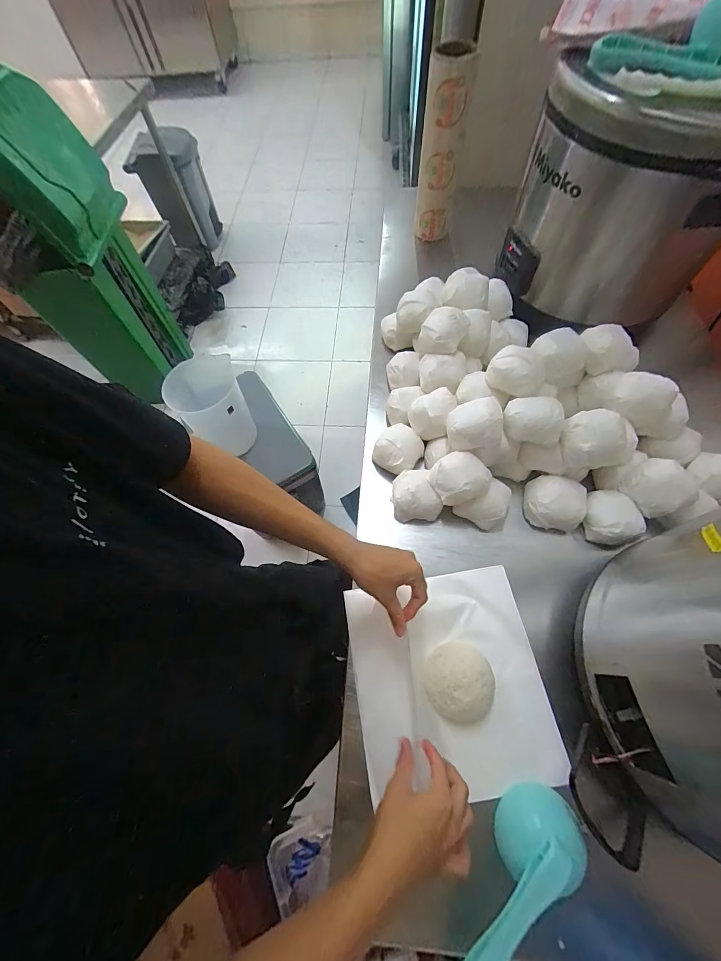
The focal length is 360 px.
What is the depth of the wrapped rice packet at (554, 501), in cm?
58.0
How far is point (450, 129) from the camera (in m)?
0.734
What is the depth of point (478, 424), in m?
0.535
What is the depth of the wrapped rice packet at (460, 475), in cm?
56.8
